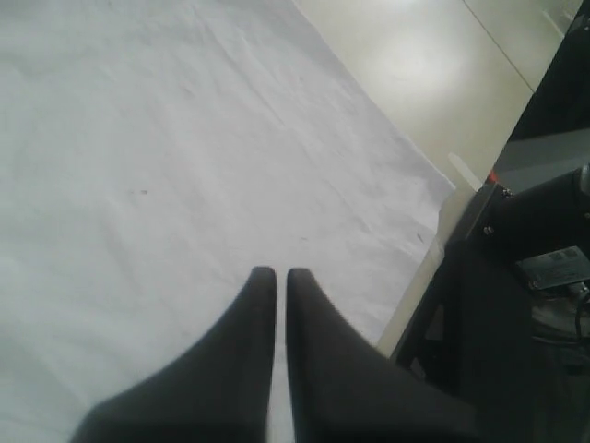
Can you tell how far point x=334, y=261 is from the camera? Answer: Depth: 0.349 metres.
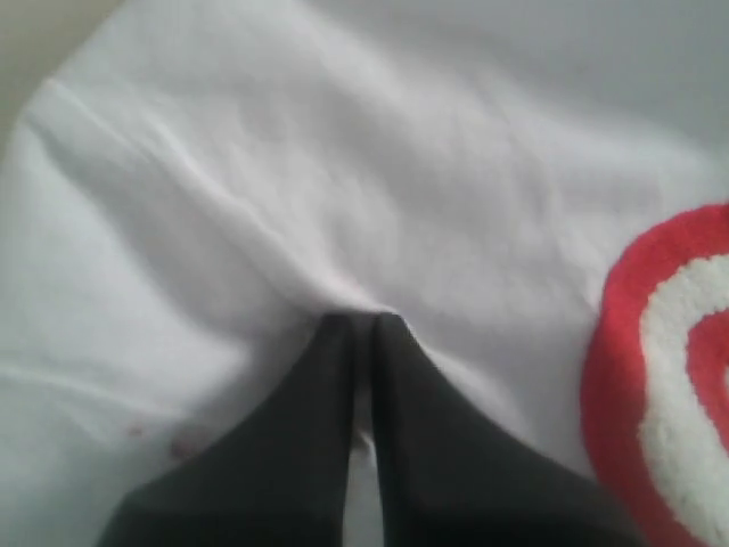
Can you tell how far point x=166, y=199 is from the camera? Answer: Depth: 0.122 metres.
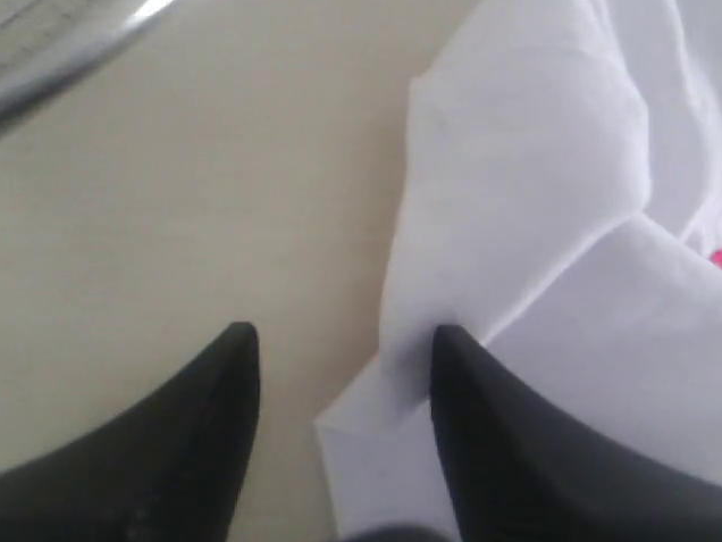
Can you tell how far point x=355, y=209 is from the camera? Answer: Depth: 0.155 metres.
